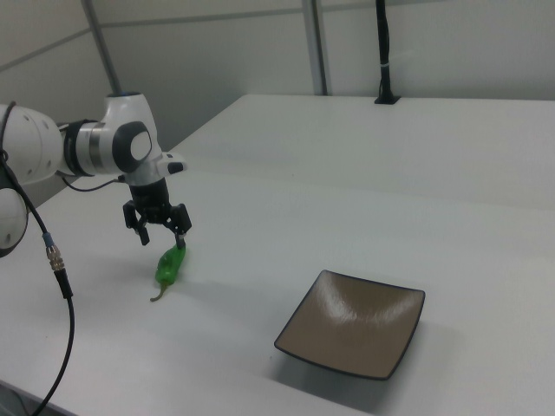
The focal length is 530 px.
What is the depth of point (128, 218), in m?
1.163
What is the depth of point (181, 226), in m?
1.119
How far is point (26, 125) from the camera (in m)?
0.697
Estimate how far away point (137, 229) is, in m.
1.169
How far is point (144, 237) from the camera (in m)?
1.186
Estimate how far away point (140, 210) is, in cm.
113.9
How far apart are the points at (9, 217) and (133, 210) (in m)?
0.571
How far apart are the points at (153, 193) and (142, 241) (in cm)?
15.2
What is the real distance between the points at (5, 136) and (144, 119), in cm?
37.7
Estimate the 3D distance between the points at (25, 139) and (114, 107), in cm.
30.9
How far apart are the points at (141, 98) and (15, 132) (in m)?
0.368
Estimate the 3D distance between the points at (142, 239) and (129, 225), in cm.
4.2
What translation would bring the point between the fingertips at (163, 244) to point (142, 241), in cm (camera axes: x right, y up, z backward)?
-4.7, 0.8, -0.2
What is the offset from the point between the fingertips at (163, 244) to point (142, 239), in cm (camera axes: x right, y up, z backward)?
-4.7, 1.2, 0.1
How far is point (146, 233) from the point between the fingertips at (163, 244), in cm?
4.9
